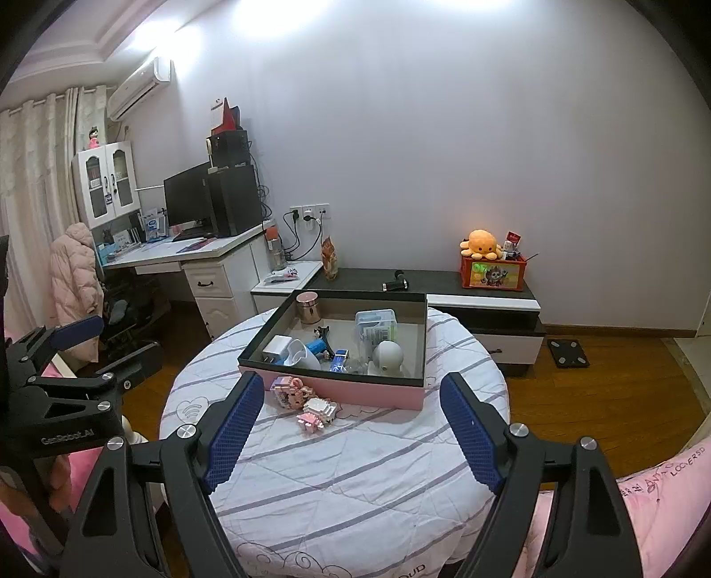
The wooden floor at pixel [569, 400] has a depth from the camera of 99 centimetres.
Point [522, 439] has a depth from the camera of 7 centimetres.
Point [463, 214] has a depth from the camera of 130 centimetres.
